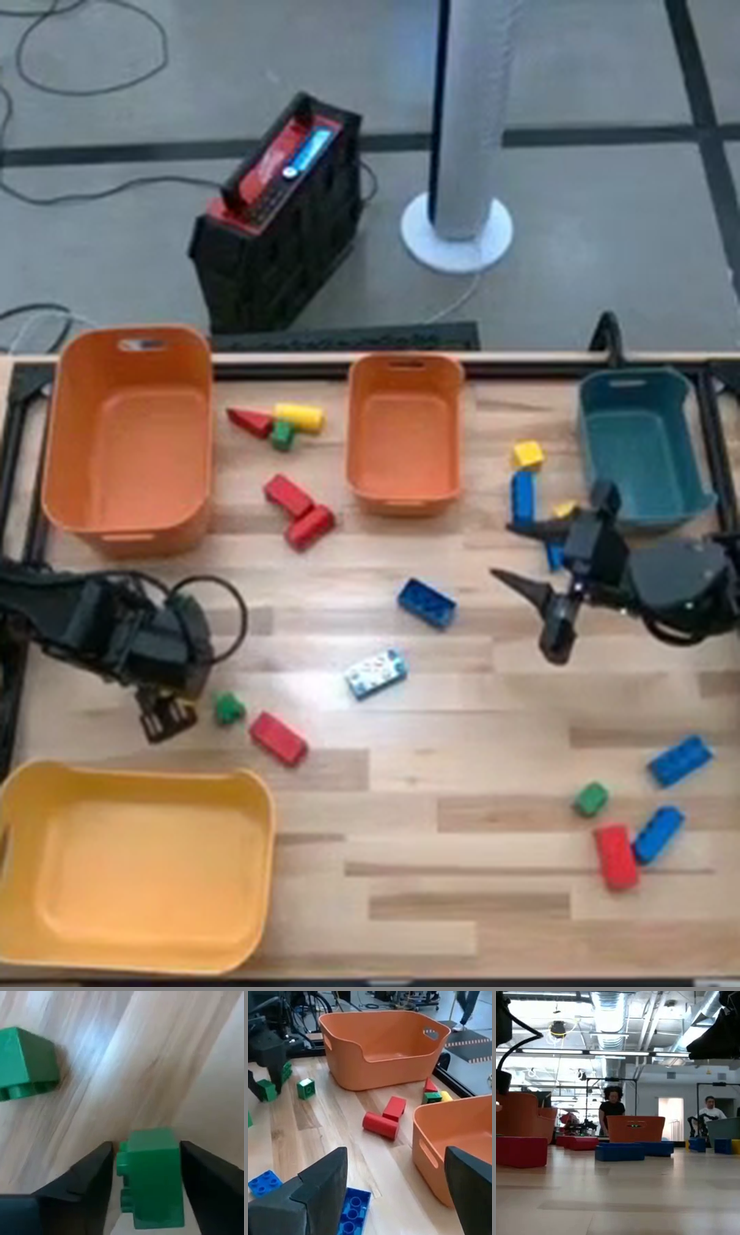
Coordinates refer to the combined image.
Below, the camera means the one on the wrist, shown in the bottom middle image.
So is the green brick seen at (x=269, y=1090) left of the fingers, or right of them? Left
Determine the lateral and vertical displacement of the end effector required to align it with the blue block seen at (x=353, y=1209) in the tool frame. Left: 0.033 m; down: 0.138 m
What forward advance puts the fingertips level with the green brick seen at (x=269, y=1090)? 0.333 m
